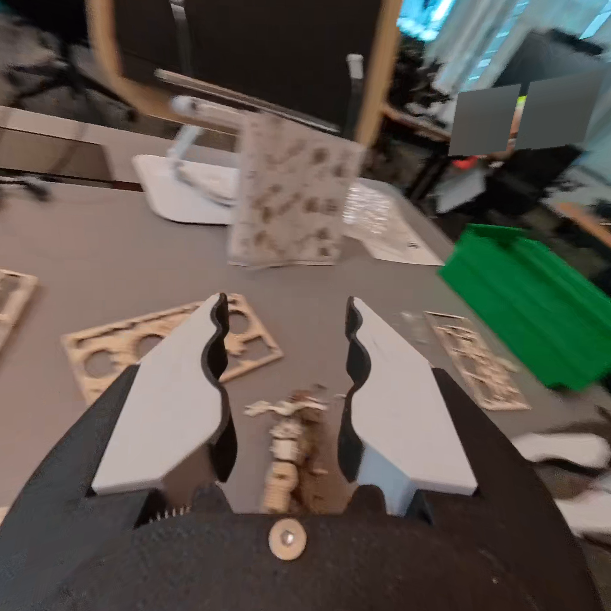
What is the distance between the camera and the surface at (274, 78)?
349 mm

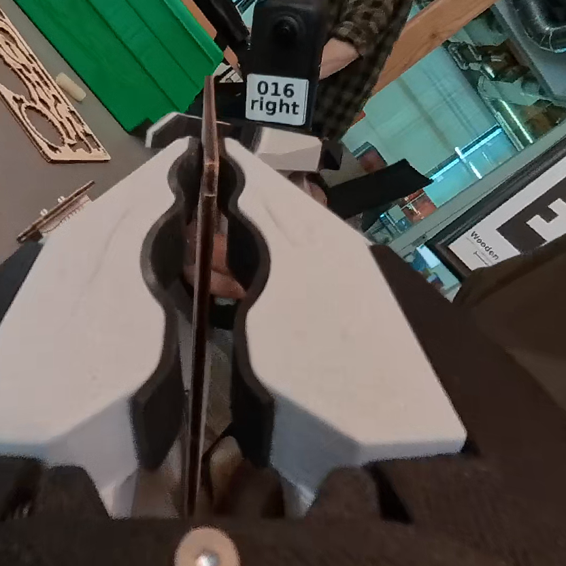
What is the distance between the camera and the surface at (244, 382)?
75 mm

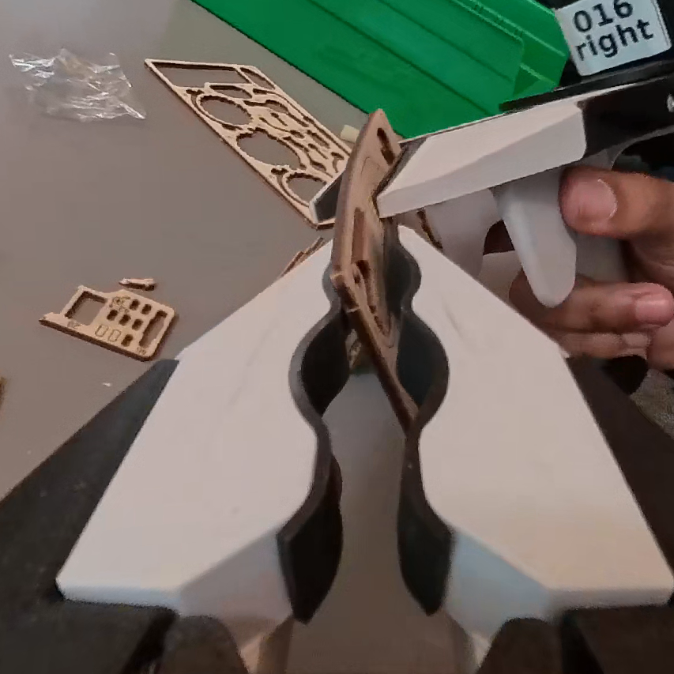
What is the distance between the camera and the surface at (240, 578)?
68 mm

